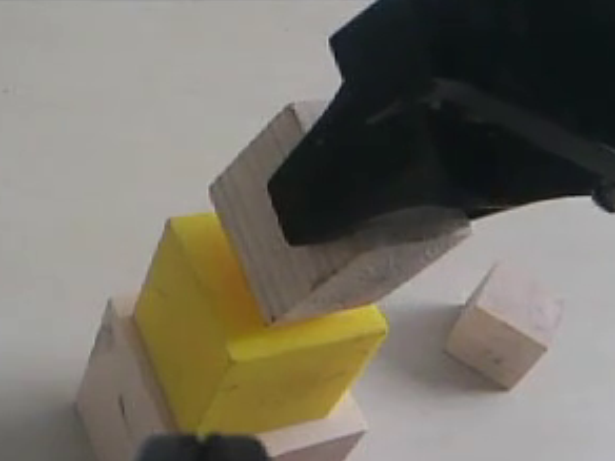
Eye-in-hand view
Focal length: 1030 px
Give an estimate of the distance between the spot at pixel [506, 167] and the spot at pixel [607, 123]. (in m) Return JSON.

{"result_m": 0.027}

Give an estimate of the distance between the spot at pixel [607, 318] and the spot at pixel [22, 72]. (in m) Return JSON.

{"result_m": 0.357}

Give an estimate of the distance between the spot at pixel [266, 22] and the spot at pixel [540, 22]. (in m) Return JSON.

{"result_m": 0.450}

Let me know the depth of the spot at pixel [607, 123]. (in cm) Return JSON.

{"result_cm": 25.0}

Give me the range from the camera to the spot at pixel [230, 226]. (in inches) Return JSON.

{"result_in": 12.4}

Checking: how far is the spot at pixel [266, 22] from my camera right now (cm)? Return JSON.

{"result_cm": 68.1}

